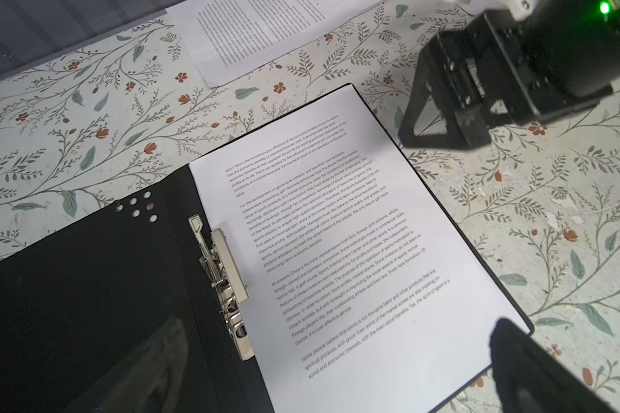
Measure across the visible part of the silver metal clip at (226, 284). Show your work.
True span ≈ 13.8 cm
Edge pixels: (199, 215), (254, 354)
Apparent span = sqrt((254 - 199)^2 + (354 - 215)^2) = 149 px
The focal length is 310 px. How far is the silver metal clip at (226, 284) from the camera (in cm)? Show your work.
Distance = focal length * true span / apparent span = 310 * 13.8 / 149 = 28.7 cm
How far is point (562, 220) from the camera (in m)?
0.302
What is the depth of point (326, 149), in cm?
35.3
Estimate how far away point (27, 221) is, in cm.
33.9
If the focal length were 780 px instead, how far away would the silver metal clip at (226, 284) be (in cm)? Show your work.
Distance = focal length * true span / apparent span = 780 * 13.8 / 149 = 72.2 cm
